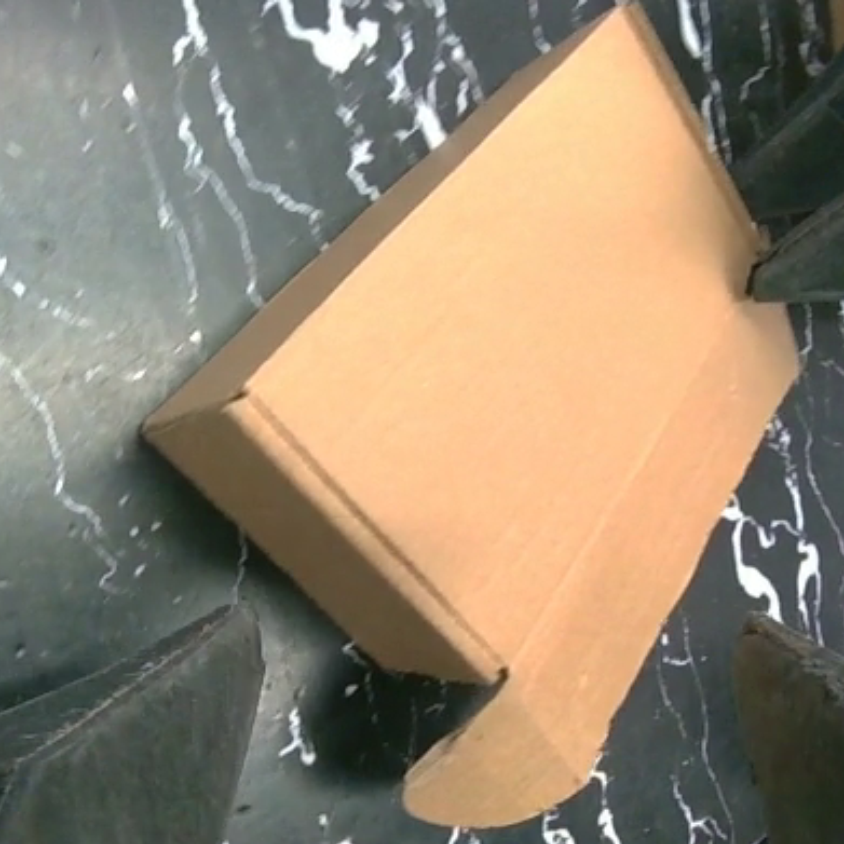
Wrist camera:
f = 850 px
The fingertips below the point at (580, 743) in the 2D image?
no
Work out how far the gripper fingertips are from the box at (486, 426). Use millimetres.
68 millimeters
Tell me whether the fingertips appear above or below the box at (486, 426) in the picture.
below
